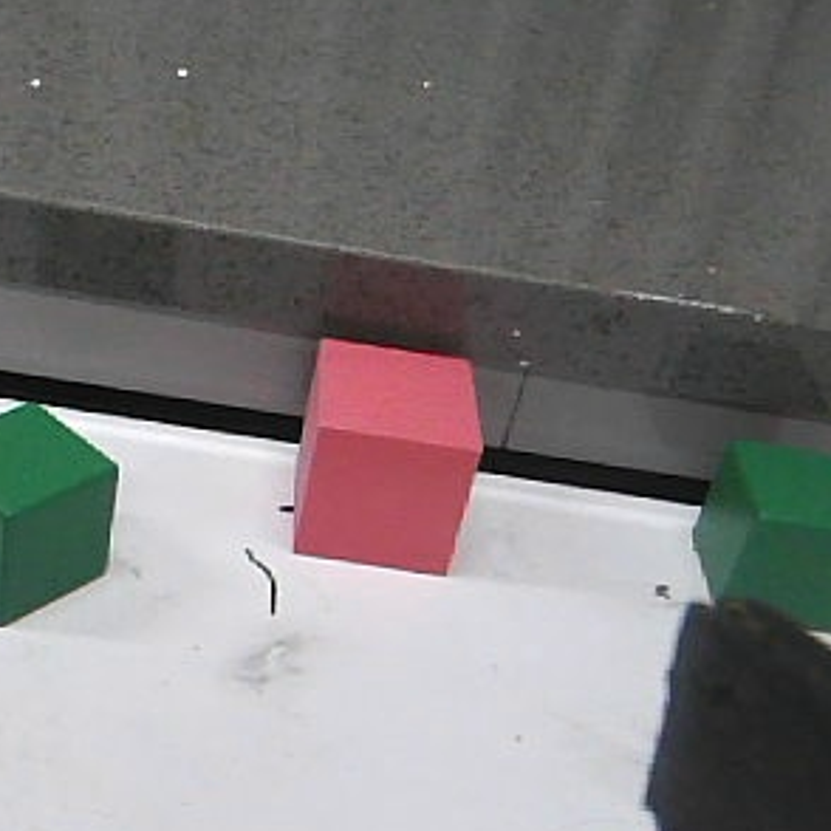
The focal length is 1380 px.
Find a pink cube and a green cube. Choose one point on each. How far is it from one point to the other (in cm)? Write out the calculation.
Pink cube: pixel (391, 439), depth ≈ 48.6 cm
Green cube: pixel (15, 529), depth ≈ 44.7 cm
Gap across the image ≈ 12.9 cm
Depth gap = 48.6 - 44.7 = 3.9 cm
Distance = √(gap across the image² + depth gap²) = √(12.9² + 3.9²) = 13.5 cm
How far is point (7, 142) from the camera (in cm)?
56.2
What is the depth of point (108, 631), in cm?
47.2
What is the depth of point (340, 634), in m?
0.486
